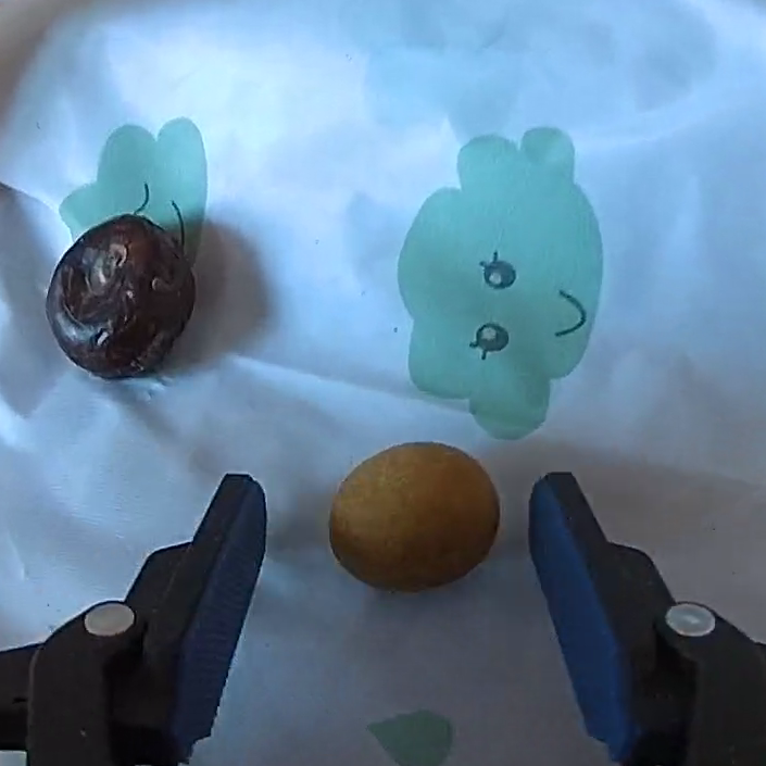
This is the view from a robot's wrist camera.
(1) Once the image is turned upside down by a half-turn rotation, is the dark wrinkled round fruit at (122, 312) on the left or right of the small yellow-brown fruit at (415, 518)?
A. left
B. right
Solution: B.
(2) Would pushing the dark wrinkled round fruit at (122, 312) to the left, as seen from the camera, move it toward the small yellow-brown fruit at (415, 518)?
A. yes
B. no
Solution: B.
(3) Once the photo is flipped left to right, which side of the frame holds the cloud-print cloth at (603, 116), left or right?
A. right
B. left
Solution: B.
